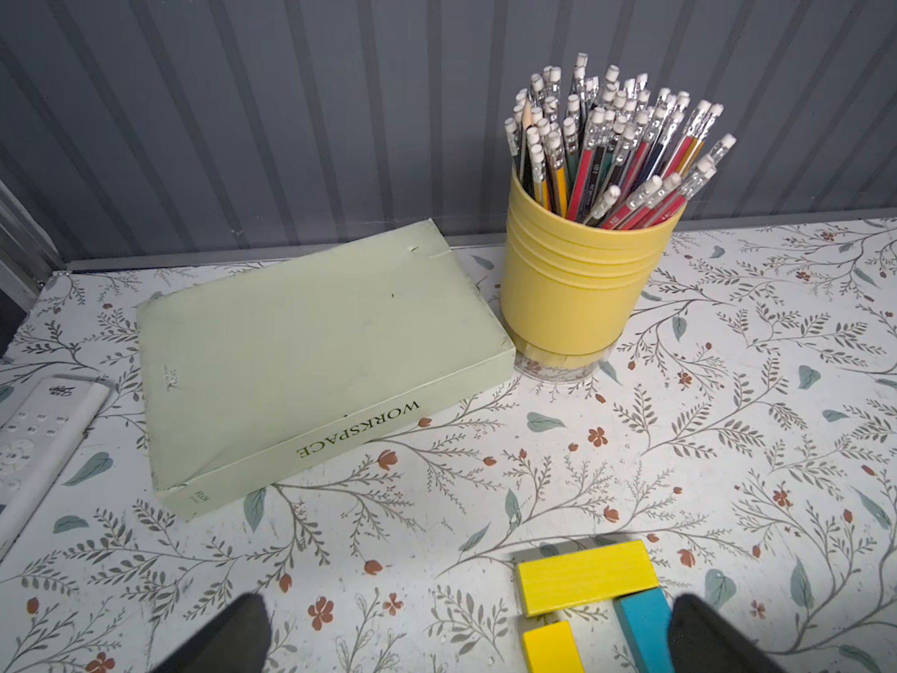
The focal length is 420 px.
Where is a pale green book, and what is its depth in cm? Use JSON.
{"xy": [308, 351], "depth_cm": 33.5}
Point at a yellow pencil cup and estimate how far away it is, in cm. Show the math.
Location: (575, 292)
Opposite edges: (504, 264), (640, 292)
Span in the image = √((640 - 504)² + (292 - 264)²) = 139 px
Actual span ≈ 9.9 cm
Distance from the camera = focal length · actual span / span in the image = 420 · 9.9 / 139 = 29.9 cm
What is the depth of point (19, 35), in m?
0.33
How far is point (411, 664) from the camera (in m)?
0.26
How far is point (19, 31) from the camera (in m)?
0.32
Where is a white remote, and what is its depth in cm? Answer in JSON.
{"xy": [7, 467], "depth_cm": 29.8}
